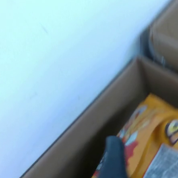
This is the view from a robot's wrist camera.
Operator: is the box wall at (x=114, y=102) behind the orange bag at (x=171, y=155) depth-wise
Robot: Yes
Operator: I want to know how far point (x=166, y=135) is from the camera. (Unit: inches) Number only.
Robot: 8.1
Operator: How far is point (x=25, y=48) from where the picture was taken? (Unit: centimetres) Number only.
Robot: 23.8
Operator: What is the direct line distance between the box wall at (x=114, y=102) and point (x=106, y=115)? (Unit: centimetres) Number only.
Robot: 2.3
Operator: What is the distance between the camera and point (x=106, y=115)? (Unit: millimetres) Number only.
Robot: 364
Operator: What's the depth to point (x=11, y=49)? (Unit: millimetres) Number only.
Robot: 229
